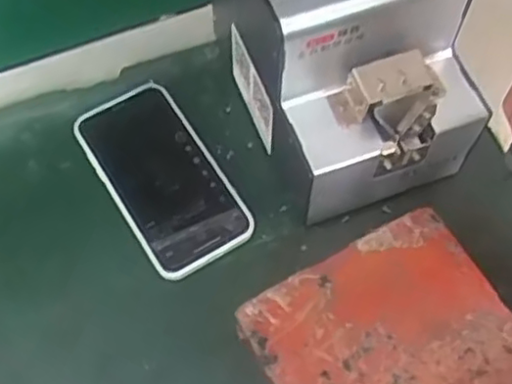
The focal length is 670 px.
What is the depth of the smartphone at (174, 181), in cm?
47.6
